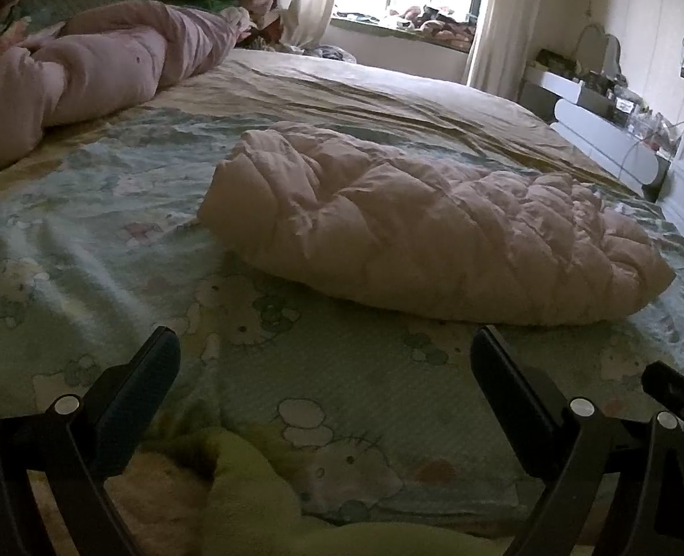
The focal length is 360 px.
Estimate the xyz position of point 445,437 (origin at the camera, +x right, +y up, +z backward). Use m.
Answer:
(0.080, -0.125, -0.249)

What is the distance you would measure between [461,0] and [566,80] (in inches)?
61.41

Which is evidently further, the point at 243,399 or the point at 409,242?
the point at 409,242

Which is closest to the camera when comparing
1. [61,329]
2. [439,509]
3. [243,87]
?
[439,509]

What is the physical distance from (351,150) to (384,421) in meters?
0.261

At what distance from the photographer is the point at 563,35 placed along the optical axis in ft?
6.997

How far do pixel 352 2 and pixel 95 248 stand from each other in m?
3.432

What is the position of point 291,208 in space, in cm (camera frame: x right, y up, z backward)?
(-3.8, 5.3, -26.7)

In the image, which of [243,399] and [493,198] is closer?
[243,399]

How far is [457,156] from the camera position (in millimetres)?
731

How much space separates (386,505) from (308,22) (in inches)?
112.00

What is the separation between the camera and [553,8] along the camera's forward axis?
6.541ft

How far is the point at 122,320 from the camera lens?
0.260 metres

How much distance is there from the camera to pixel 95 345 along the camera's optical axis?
234mm

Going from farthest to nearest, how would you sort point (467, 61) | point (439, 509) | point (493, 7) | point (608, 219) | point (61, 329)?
point (467, 61) > point (493, 7) > point (608, 219) > point (61, 329) > point (439, 509)

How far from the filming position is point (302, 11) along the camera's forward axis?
2094 millimetres

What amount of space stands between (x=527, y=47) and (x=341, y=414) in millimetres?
3223

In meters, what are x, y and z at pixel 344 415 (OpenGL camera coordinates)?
(0.002, -0.103, -0.253)

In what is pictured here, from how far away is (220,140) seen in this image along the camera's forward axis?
61.3cm

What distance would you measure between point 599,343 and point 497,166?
516mm

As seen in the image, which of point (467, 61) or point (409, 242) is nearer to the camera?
point (409, 242)

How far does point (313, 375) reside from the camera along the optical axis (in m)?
0.275

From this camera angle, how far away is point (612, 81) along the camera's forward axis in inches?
67.01
